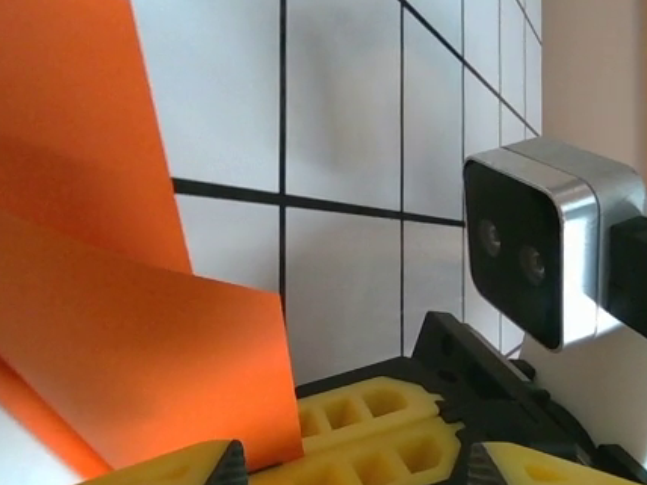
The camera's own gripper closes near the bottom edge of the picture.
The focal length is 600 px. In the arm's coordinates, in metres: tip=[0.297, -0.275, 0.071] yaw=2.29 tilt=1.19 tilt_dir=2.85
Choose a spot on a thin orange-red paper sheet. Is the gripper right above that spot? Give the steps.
Thin orange-red paper sheet: at (27, 239)
Spot straight below the gripper: (127, 434)
Offset right in the picture ≈ -0.022 m
Offset up in the picture ≈ 0.036 m
Picture right, in the arm's axes = (cos(yaw), sin(yaw)) = (cos(2.29), sin(2.29)) = (-0.659, 0.752)
Picture up, in the arm's axes = (-sin(yaw), cos(yaw)) = (-0.752, -0.659)
Move = offset right * picture right + offset up * picture up = -0.022 * (-0.659, 0.752) + 0.036 * (-0.752, -0.659) = (-0.013, -0.040) m
Goal = tip + move = (0.297, -0.275) + (-0.013, -0.040) = (0.284, -0.315) m
Length of the move = sqrt((-0.013)^2 + (-0.040)^2) = 0.042 m
Lined up (within 0.02 m)? 0.042 >= 0.02, so no
